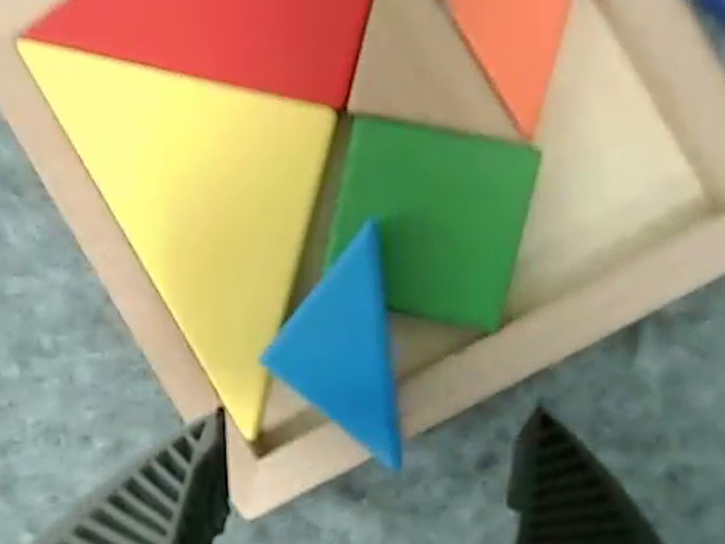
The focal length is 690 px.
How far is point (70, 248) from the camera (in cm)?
14.7
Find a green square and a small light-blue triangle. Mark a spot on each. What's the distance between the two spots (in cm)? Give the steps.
Green square: pixel (453, 221), depth ≈ 12.8 cm
Small light-blue triangle: pixel (345, 352), depth ≈ 12.8 cm
Offset in the image plane ≈ 3.1 cm
Depth offset = 12.8 − 12.8 = 0.0 cm
Total distance = √(offset in the image plane² + depth offset²) = √(3.1² + 0.0²) = 3.1 cm
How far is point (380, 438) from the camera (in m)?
0.128
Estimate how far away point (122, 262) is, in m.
0.139
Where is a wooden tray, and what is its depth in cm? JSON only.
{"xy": [584, 296], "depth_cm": 13.0}
